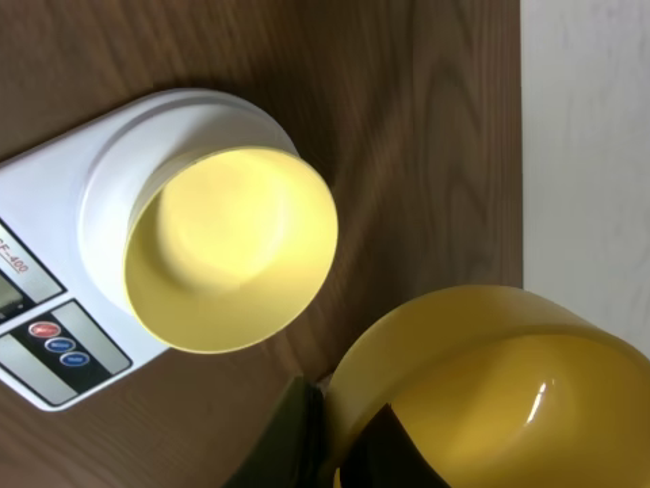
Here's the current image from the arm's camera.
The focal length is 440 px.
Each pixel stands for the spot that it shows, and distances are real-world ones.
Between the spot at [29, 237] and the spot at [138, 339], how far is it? I'd say 0.095m.
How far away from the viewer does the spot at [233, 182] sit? 0.251m.
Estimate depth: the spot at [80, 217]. 0.229m or so.
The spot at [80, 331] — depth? The camera is 0.265m from the spot at [80, 331].
